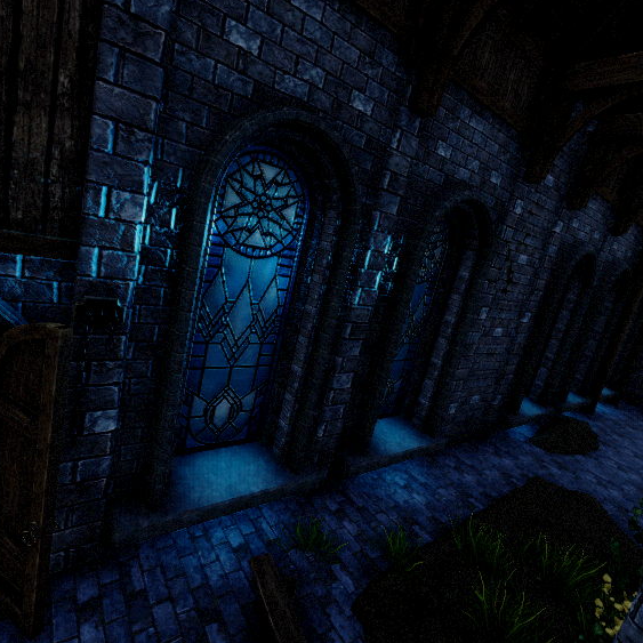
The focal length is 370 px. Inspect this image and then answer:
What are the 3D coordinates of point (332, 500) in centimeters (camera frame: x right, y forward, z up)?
(16, 544, -260)

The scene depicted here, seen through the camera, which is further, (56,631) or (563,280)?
(563,280)

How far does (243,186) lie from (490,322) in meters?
5.50

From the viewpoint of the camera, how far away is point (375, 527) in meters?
5.15

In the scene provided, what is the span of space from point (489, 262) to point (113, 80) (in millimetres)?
5483

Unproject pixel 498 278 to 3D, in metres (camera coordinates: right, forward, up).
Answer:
(3.28, 6.84, 0.82)

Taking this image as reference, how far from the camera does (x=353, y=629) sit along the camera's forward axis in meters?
3.76

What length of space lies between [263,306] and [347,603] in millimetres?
3352

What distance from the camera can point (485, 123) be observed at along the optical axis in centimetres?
524

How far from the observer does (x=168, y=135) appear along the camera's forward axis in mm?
2944

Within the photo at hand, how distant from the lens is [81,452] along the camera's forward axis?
3.32 m

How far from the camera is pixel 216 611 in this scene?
11.8ft

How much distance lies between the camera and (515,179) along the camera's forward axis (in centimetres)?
609

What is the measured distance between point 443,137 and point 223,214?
10.3ft

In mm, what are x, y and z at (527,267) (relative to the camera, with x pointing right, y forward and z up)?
(4108, 7365, 1084)

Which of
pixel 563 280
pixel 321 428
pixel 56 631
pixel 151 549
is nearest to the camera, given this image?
pixel 56 631

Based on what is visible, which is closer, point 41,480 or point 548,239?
point 41,480

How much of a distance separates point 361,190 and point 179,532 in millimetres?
4533

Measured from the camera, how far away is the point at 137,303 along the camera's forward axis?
324 cm

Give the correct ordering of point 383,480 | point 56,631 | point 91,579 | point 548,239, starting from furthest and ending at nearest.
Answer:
point 548,239
point 383,480
point 91,579
point 56,631

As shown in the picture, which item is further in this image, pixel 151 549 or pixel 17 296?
pixel 151 549

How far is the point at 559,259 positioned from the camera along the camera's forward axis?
26.7 ft

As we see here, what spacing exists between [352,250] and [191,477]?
126 inches
